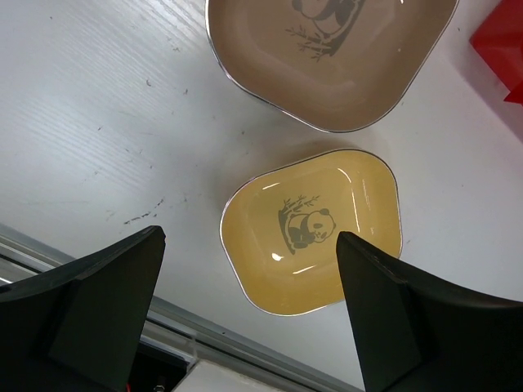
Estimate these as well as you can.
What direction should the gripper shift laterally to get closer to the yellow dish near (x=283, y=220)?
right
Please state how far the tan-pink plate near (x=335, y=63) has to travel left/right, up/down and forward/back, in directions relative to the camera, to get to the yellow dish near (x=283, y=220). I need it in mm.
35 mm to the left, then 119 mm down, then 49 mm forward
